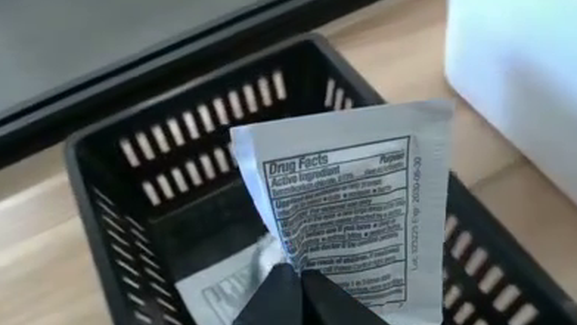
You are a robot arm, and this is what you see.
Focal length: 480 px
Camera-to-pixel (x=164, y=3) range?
182.9 cm
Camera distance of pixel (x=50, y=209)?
22.5 cm
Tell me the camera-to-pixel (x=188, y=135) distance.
19.8 cm
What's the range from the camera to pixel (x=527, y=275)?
13.2 cm
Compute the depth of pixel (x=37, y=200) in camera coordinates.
22.9 cm
